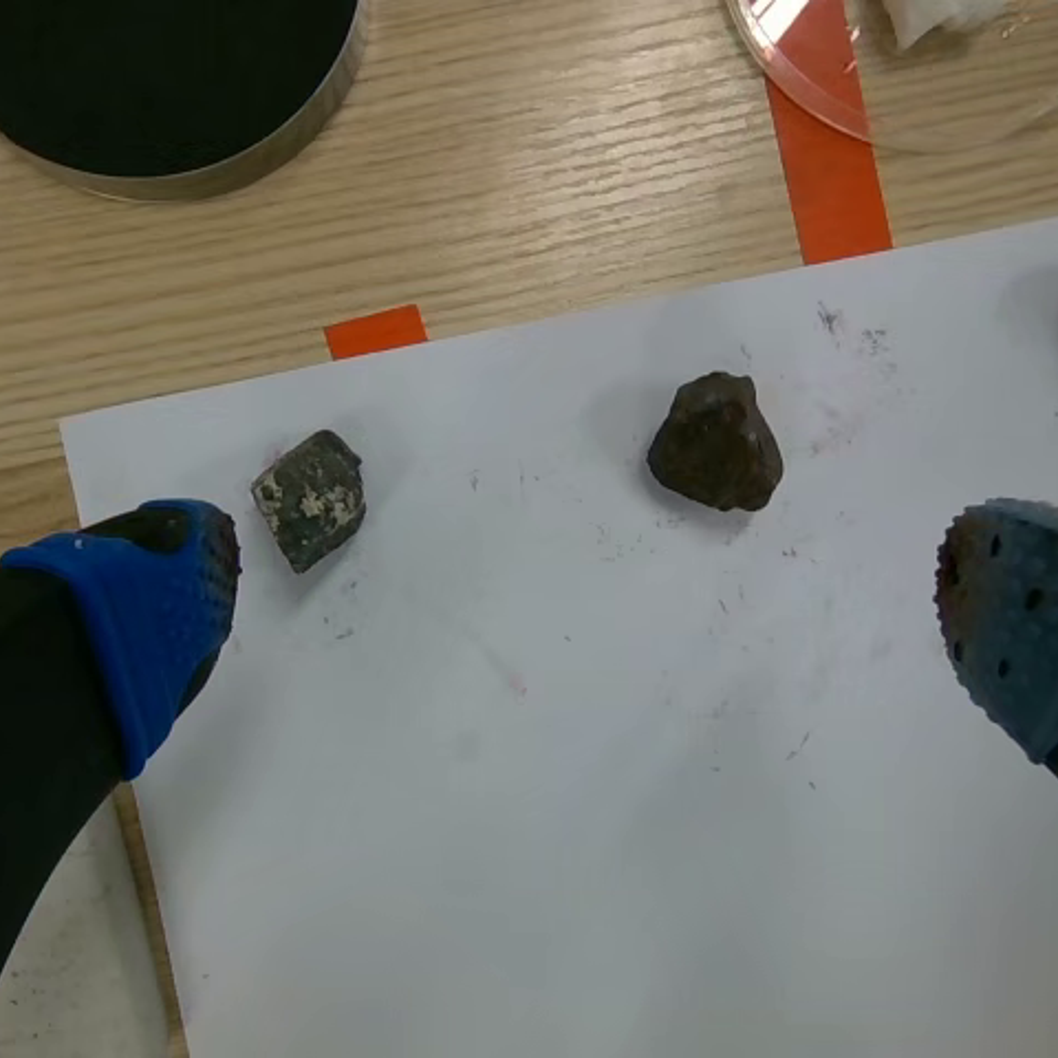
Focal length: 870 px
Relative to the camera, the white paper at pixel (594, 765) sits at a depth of 18.1 centimeters.
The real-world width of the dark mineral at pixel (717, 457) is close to 2.6 centimeters.
